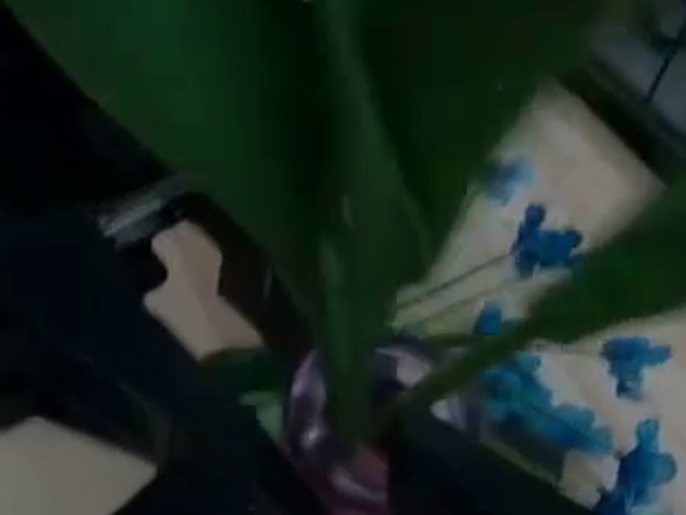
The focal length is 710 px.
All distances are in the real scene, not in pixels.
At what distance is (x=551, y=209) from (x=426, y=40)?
1.073 feet

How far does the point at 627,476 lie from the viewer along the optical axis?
299mm

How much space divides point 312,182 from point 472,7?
0.099ft

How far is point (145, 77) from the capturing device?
0.256 ft

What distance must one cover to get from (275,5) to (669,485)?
0.293 meters

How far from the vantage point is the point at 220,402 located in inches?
4.90

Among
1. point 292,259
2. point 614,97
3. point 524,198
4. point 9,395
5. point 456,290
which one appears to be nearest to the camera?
point 292,259

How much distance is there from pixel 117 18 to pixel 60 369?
7.9 cm

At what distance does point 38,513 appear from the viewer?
0.238m

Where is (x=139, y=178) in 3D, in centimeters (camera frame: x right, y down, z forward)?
(-4.6, -1.8, 15.9)

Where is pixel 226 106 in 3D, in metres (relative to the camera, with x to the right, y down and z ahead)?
(-0.013, -0.017, 0.082)

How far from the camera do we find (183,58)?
0.078m

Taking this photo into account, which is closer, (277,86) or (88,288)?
(277,86)

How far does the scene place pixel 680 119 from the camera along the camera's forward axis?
16.84 inches

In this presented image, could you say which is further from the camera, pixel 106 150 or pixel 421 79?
pixel 106 150

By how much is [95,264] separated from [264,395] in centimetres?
15.5

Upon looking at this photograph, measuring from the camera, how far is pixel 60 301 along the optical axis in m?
0.120

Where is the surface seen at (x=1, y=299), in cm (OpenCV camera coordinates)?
(-6.1, 0.7, 12.1)

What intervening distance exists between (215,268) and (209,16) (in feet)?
0.808

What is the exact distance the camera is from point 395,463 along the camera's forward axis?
0.097 meters

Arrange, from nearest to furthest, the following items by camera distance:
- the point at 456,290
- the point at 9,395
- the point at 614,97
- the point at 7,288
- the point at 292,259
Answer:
1. the point at 292,259
2. the point at 7,288
3. the point at 9,395
4. the point at 456,290
5. the point at 614,97

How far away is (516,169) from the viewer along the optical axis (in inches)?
15.75

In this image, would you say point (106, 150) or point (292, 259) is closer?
point (292, 259)
